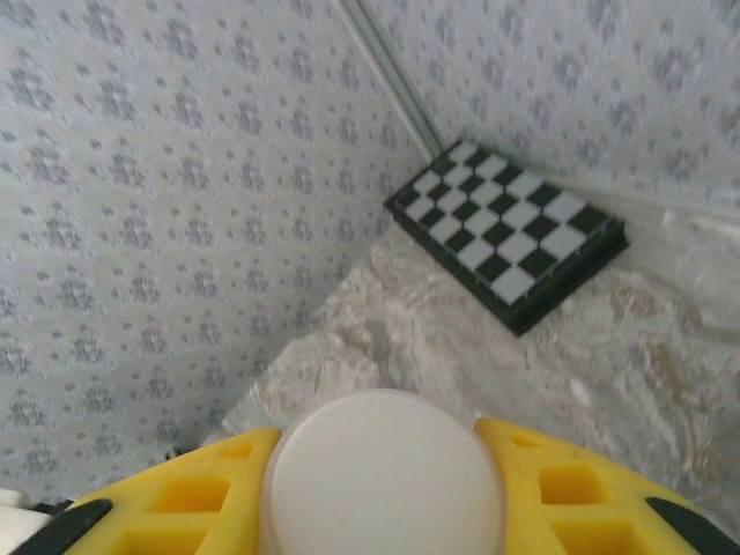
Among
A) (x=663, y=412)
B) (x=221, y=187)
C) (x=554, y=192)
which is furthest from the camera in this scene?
(x=221, y=187)

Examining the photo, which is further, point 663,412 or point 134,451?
point 134,451

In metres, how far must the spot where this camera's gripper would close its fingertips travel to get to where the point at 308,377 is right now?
0.63

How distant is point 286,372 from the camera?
735 mm

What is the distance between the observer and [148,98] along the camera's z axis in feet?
1.92

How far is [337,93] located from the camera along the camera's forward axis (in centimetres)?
73.2

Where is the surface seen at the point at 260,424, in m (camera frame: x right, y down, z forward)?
(-0.171, 0.227, 0.696)

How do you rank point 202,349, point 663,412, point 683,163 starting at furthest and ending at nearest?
point 202,349 → point 683,163 → point 663,412

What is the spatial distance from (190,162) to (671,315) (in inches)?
24.86

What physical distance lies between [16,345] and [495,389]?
2.032 feet

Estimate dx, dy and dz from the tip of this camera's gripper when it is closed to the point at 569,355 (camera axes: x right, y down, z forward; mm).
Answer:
(220, 51, 410)

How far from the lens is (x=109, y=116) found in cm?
56.7

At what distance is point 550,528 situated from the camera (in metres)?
0.06

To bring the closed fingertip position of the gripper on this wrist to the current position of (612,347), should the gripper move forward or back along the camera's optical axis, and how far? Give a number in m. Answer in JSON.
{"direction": "forward", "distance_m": 0.390}

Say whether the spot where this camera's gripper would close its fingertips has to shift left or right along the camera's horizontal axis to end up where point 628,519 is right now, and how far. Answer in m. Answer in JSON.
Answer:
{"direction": "right", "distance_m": 0.031}

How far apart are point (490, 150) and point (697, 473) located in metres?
0.55

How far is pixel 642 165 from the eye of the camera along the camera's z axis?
1.877 ft

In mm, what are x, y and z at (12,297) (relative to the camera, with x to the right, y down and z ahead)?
(-460, 25, 571)

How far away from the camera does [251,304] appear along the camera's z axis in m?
0.77

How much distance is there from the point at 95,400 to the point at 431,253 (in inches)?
21.79

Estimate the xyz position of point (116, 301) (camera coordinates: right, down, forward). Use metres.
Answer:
(-0.367, 0.033, 0.644)

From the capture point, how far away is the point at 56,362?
0.62 meters

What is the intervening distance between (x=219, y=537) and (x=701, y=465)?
0.47 metres

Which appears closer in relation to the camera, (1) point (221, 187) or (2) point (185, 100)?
(2) point (185, 100)

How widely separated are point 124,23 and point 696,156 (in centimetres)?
69.2

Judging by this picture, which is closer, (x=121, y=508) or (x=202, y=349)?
(x=121, y=508)

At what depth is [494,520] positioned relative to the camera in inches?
2.41
